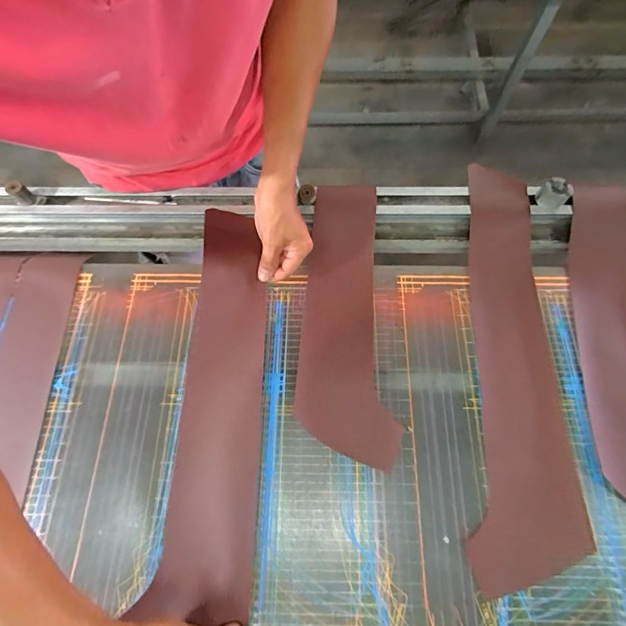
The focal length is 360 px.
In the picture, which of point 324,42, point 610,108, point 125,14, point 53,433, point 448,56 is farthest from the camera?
point 448,56

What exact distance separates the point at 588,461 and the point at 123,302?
2.080 ft

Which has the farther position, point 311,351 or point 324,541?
point 311,351

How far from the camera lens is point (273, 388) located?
47.4cm

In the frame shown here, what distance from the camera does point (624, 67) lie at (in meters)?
1.475

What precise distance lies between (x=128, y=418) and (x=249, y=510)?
0.198 meters

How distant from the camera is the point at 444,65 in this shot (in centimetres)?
163.2

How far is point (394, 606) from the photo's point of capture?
383mm

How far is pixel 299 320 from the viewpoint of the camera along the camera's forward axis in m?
0.506

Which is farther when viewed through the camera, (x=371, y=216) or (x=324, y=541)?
(x=371, y=216)

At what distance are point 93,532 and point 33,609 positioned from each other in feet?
0.560

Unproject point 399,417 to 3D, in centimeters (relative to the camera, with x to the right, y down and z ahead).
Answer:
(10.9, 13.1, 45.7)

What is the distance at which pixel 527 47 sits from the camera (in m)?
1.165

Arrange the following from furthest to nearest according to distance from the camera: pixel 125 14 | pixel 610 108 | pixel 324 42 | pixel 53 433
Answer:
pixel 610 108, pixel 53 433, pixel 324 42, pixel 125 14

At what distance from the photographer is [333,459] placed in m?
0.440

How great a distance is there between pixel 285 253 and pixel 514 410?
0.360 m

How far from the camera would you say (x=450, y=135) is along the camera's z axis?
1469mm

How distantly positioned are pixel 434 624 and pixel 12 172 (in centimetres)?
190.5

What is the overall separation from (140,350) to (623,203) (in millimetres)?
717

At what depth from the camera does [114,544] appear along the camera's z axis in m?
0.411

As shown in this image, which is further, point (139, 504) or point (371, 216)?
point (371, 216)

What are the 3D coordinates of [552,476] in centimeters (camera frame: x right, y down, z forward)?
(27.9, 19.0, 42.3)

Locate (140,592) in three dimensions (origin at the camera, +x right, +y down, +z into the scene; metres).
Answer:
(-0.184, 0.298, 0.389)
